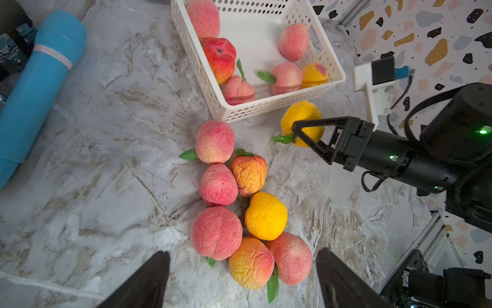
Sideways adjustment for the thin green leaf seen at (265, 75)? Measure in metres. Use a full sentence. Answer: The TCP must translate sideways to align with the thin green leaf seen at (265, 75), by 0.050 m right.
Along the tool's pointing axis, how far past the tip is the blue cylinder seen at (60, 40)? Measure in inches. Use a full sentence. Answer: The remaining forward travel before the fingers are even with the blue cylinder seen at (60, 40) is 8.3 in.
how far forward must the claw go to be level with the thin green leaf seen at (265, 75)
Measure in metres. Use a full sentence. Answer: Projected onto the approach axis, the distance from the fingertips to the thin green leaf seen at (265, 75) comes to 0.366 m.
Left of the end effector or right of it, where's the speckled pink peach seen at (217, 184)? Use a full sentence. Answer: Compared with the jaws, the speckled pink peach seen at (217, 184) is off to the left.
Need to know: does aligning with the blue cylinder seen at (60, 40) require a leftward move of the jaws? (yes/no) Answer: Yes.
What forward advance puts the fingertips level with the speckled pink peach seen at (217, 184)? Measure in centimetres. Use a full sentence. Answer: Looking down the gripper's axis, the fingertips are behind the speckled pink peach seen at (217, 184) by 14.3 cm.
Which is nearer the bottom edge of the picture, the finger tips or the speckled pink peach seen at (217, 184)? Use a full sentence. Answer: The finger tips are closer to the bottom edge than the speckled pink peach seen at (217, 184).
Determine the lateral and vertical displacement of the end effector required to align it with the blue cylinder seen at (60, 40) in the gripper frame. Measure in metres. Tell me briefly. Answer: You'd move 0.242 m left and 0.118 m up.
